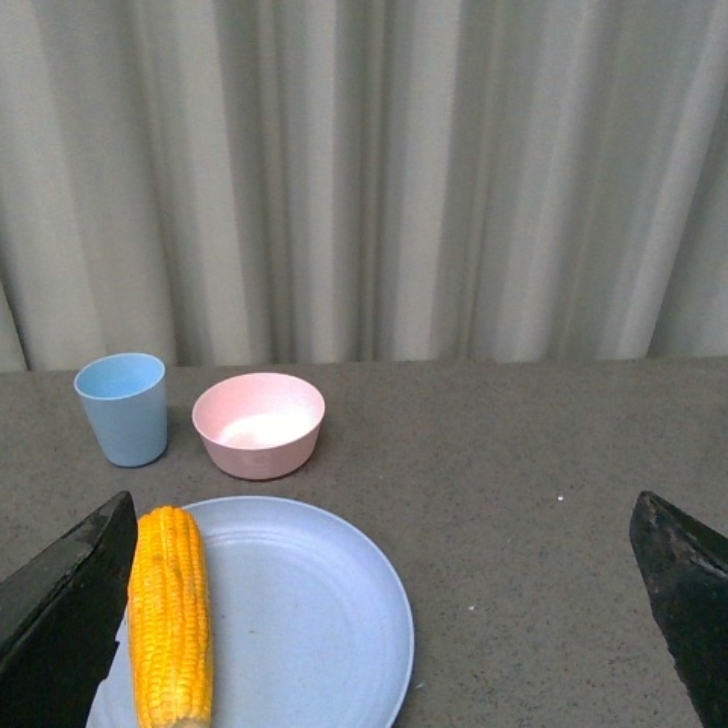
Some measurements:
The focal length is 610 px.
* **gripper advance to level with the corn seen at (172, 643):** 0.138 m
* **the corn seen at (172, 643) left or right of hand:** left
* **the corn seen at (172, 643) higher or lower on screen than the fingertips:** lower
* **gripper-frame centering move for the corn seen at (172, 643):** 0.092 m left, then 0.229 m down
